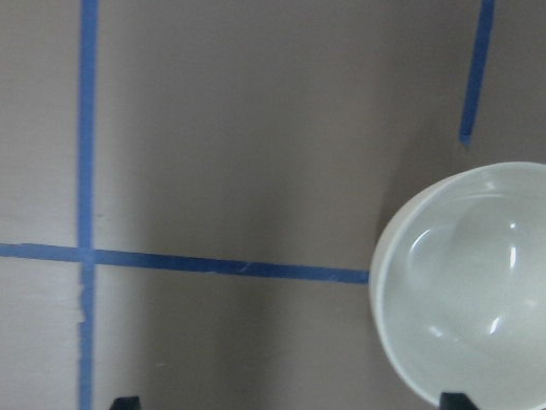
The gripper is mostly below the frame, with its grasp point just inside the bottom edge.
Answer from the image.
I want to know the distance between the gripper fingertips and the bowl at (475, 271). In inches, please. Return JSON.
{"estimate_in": 10.5}

